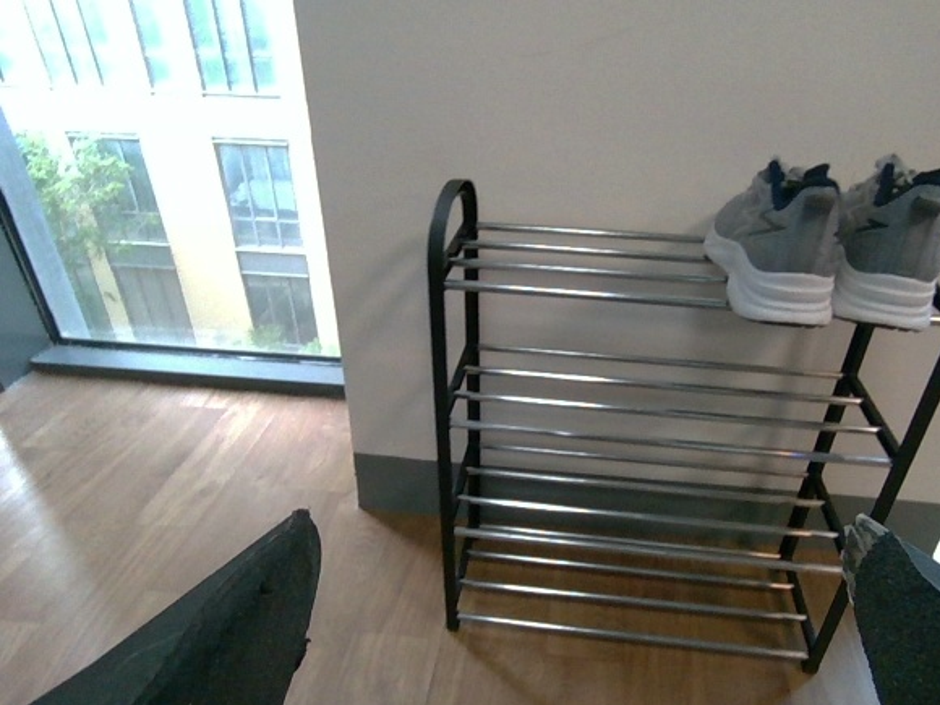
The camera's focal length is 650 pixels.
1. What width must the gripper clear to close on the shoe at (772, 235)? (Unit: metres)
0.115 m
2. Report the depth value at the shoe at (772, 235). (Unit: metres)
0.529 m
